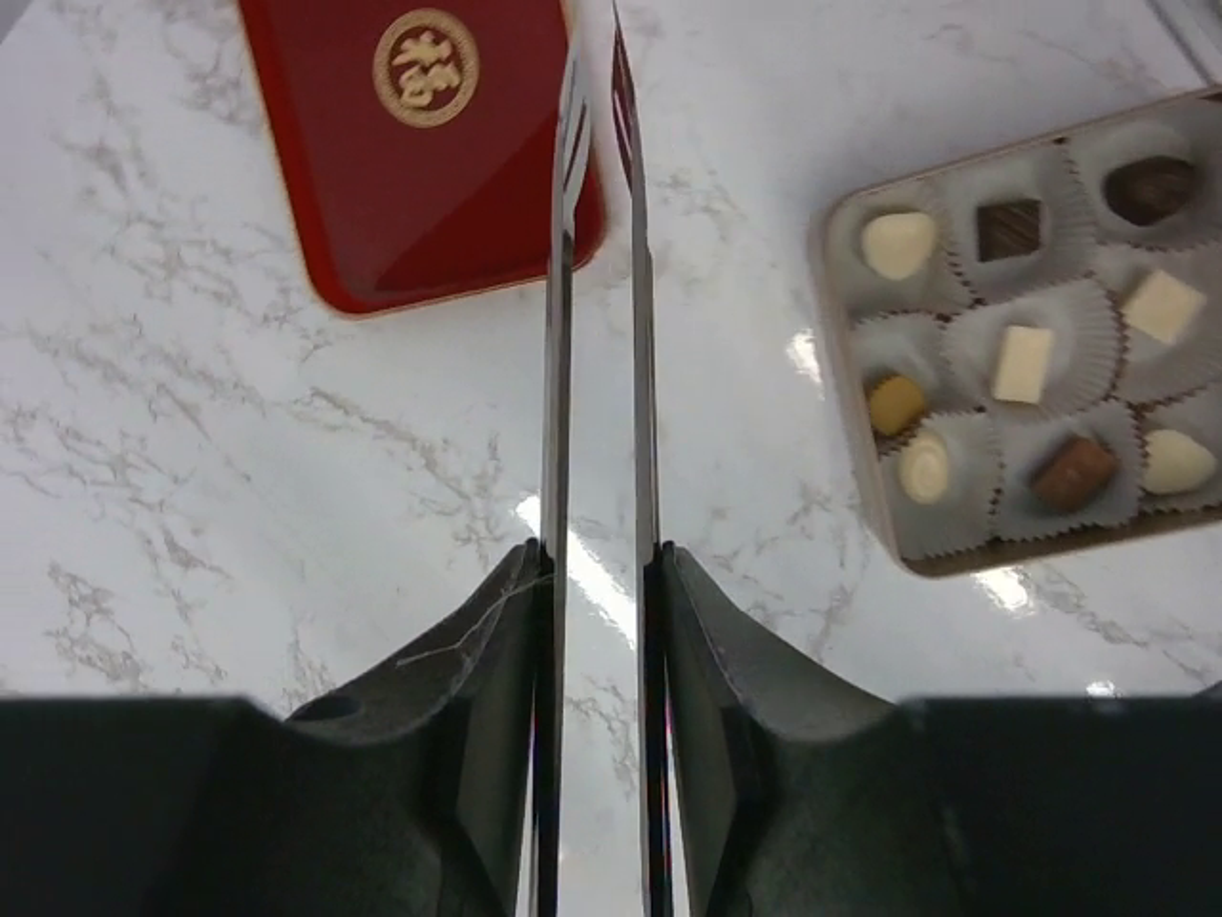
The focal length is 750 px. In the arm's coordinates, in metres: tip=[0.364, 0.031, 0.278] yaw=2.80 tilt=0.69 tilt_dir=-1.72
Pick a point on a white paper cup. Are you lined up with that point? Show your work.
White paper cup: pixel (1028, 447)
Spot straight below the gripper: (677, 409)
Gap right in the image ~ 0.178 m
Gap up in the image ~ -0.016 m
Image right, in the arm's axes = (cos(yaw), sin(yaw)) = (cos(2.80), sin(2.80)) = (-0.942, 0.335)
Image up, in the arm's axes = (-sin(yaw), cos(yaw)) = (-0.335, -0.942)
Move = gap right * image right + gap up * image up = 0.178 * (-0.942, 0.335) + (-0.016) * (-0.335, -0.942) = (-0.162, 0.075) m
Target = tip + move = (0.364, 0.031) + (-0.162, 0.075) = (0.202, 0.106) m
Length of the move = sqrt((-0.162)**2 + 0.075**2) = 0.179 m
Lined up (within 0.02 m)? 0.179 >= 0.02, so no
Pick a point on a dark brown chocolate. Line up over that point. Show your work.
Dark brown chocolate: pixel (1083, 467)
Spot straight below the gripper: (677, 409)
Gap right in the image ~ 0.203 m
Gap up in the image ~ -0.024 m
Image right, in the arm's axes = (cos(yaw), sin(yaw)) = (cos(2.80), sin(2.80)) = (-0.942, 0.335)
Image up, in the arm's axes = (-sin(yaw), cos(yaw)) = (-0.335, -0.942)
Move = gap right * image right + gap up * image up = 0.203 * (-0.942, 0.335) + (-0.024) * (-0.335, -0.942) = (-0.183, 0.091) m
Target = tip + move = (0.364, 0.031) + (-0.183, 0.091) = (0.181, 0.122) m
Length of the move = sqrt((-0.183)**2 + 0.091**2) = 0.204 m
Already lined up (within 0.02 m)? 0.204 >= 0.02, so no
